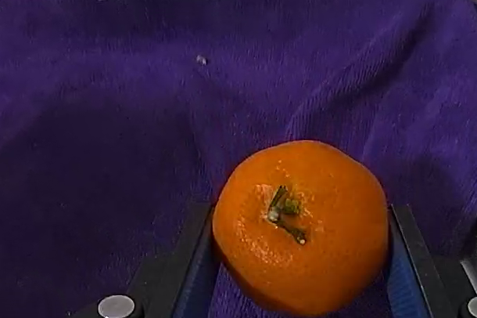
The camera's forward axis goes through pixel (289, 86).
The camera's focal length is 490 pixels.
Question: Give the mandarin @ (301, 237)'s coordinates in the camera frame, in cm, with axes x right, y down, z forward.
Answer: (0.0, 2.9, 9.6)

